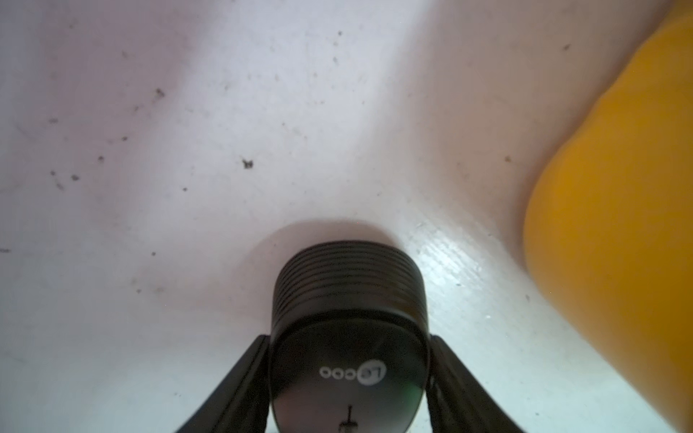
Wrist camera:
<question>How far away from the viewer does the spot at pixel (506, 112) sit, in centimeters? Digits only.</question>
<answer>8.1</answer>
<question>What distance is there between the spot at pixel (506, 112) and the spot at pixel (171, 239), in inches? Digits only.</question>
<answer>5.1</answer>
